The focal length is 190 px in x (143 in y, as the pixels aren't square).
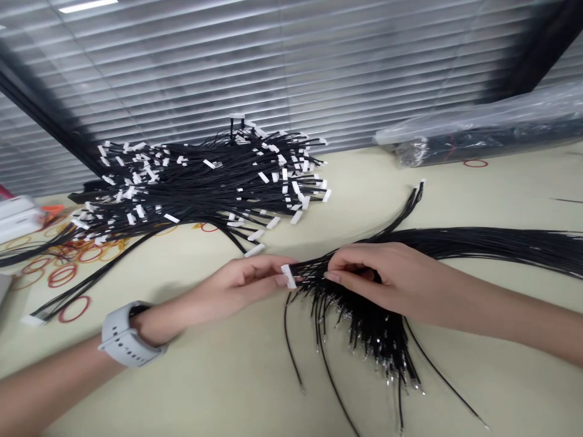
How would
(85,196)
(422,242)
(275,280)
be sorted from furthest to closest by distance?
(85,196) > (422,242) > (275,280)

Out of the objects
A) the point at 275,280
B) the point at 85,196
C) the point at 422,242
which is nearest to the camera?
the point at 275,280

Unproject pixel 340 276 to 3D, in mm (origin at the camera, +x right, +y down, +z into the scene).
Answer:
(43, 71, 185)

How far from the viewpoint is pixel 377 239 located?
0.26 meters

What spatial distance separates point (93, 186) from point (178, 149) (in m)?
0.31

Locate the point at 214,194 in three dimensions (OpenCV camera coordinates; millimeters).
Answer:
(-150, -62, 348)

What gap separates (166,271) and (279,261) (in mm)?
170

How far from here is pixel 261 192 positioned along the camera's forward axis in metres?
0.35

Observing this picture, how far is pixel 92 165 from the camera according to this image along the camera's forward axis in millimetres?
433

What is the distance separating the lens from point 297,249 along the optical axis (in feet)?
0.86

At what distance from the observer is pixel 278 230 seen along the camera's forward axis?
29.8 cm

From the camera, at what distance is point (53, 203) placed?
0.44m

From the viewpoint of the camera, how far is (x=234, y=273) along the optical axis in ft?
0.58

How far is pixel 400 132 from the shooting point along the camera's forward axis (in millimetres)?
416

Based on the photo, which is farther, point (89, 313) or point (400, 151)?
point (400, 151)

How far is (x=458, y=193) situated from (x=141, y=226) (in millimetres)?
566

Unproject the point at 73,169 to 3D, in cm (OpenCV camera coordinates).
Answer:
(-65.2, -19.4, 47.9)

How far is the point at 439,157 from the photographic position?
1.339 ft

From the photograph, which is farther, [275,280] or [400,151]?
[400,151]

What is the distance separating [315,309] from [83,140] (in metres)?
0.68

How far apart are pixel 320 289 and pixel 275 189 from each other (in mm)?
227

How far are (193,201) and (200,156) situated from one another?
14.1 centimetres
